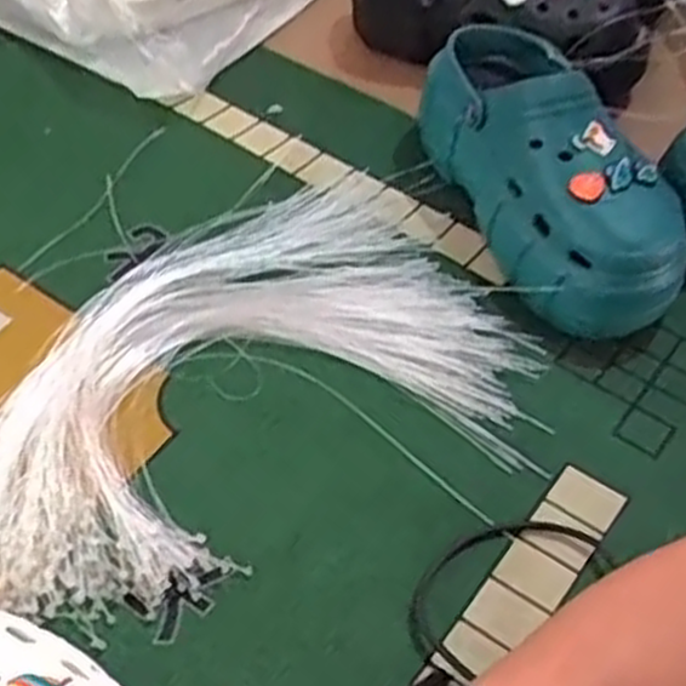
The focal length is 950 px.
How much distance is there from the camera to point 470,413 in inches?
23.05

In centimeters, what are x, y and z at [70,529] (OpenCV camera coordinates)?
(-14.6, 10.0, 51.0)

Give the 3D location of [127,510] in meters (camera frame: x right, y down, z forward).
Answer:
(-0.117, 0.092, 0.515)

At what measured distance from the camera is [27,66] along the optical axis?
0.776 m

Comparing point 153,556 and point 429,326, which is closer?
point 153,556

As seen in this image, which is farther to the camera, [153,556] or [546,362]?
[546,362]

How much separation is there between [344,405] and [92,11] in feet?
1.247

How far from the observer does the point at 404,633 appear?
49.5 centimetres

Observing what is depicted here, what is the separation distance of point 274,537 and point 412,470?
9.2cm

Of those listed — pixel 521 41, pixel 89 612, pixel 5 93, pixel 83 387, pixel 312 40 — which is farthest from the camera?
pixel 312 40

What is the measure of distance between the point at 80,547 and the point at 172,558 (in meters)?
0.050

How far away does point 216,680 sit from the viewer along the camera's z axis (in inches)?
19.03

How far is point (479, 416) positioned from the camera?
0.585 metres

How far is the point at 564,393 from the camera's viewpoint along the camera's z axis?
1.966ft

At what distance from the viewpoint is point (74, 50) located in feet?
2.548

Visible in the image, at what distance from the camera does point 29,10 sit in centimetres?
79.6

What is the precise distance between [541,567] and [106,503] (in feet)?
0.799

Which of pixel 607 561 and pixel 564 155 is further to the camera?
pixel 564 155

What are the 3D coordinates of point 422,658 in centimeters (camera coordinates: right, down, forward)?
(4.1, 16.4, 48.4)

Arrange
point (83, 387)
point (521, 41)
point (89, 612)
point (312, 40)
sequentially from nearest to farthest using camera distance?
point (89, 612)
point (83, 387)
point (521, 41)
point (312, 40)

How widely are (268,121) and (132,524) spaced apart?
0.379 m

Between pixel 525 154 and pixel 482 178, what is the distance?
2.11 inches

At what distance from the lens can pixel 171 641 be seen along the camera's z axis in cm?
49.4
